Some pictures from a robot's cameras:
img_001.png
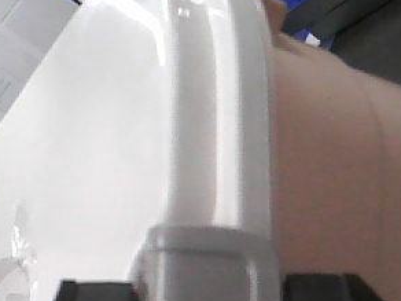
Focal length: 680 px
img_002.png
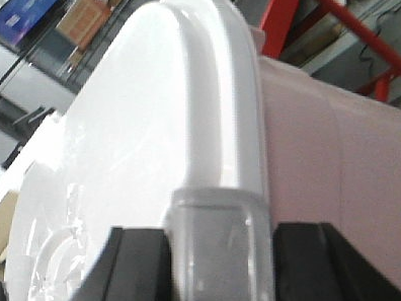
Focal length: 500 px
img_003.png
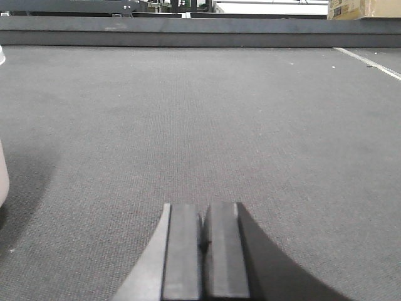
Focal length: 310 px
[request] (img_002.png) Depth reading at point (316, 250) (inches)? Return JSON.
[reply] {"estimate_in": 3.8}
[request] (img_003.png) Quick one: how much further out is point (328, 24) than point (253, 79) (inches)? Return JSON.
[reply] {"estimate_in": 12.6}
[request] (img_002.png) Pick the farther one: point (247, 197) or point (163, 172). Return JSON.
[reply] {"estimate": "point (163, 172)"}
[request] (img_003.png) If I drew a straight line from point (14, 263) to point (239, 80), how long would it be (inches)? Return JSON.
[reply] {"estimate_in": 20.8}
